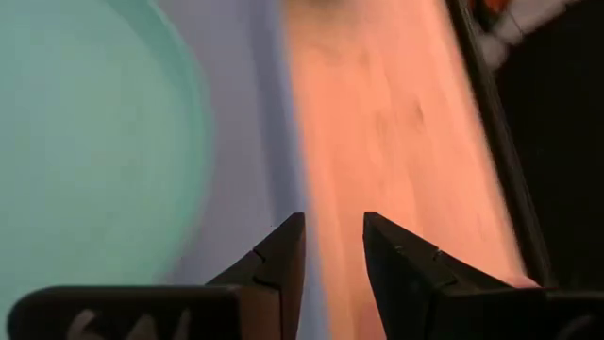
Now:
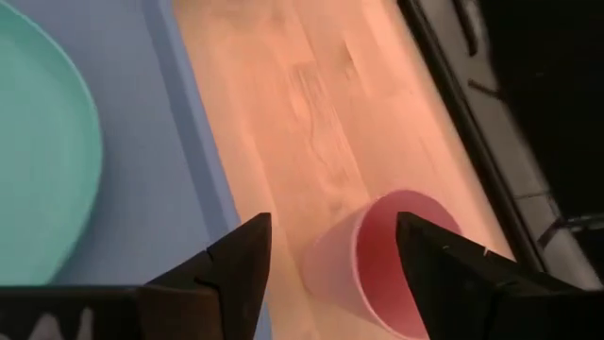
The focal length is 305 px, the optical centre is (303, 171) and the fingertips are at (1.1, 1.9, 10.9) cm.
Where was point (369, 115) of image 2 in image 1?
[433, 177]
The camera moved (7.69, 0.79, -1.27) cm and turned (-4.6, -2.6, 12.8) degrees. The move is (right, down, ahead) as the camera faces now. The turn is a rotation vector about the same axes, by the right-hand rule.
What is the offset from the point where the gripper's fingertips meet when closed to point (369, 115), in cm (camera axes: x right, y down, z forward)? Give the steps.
Match in image 1: (433, 177)
Lens distortion: small
Without the rotation = (433, 177) rotated by (4.6, 2.6, -12.8) degrees = (446, 121)
Shift in x = 446 - 369 = 77 px
Pixels from centre = 446 - 303 = 143 px
Depth = (focal length * move right - pixels from centre * move ahead) / shift = (305 * 7.69 - 143 * (-1.27)) / 77 = (2345.45 - (-181.61)) / 77 = 2527.06 / 77 = 32.8 cm
Right of the camera = (x - centre x) * depth / focal length = (369 - 303) * 32.8 / 305 = 7.1 cm
Down from the camera = (y - centre y) * depth / focal length = (115 - 171) * 32.8 / 305 = -6.0 cm
From the fingertips = (right, down, depth) - fingertips = (7.1, -6.0, 32.8) - (1.1, 1.9, 10.9) = (6.0, -7.9, 21.9) cm
Between the fingers? no
